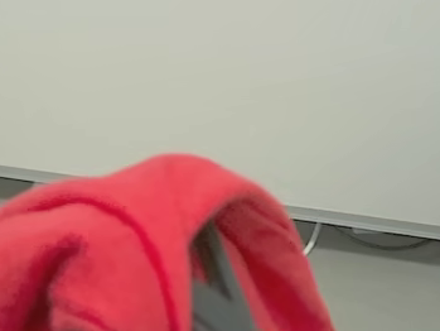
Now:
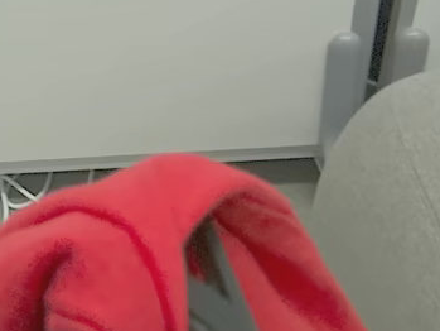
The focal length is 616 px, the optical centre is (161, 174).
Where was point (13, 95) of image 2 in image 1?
[261, 133]
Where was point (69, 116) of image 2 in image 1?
[316, 165]
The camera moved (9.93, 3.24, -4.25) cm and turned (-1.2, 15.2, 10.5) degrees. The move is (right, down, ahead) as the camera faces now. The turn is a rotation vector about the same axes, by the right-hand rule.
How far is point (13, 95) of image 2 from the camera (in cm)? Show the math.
In image 1: (261, 133)
Lens distortion: small
Without the rotation = (261, 133) rotated by (1.2, -15.2, -10.5) degrees = (87, 118)
Shift in x = 87 - 13 = 74 px
Pixels from centre = 87 - 161 = -74 px
Depth = (focal length * move right - pixels from centre * move ahead) / shift = (616 * 9.93 - (-74) * (-4.25)) / 74 = (6116.88 - 314.5) / 74 = 5802.38 / 74 = 78.4 cm
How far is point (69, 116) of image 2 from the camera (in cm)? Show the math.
In image 1: (316, 165)
Lens distortion: small
Without the rotation = (316, 165) rotated by (1.2, -15.2, -10.5) degrees = (145, 140)
Shift in x = 145 - 69 = 76 px
Pixels from centre = 145 - 161 = -16 px
Depth = (focal length * move right - pixels from centre * move ahead) / shift = (616 * 9.93 - (-16) * (-4.25)) / 76 = (6116.88 - 68) / 76 = 6048.88 / 76 = 79.6 cm
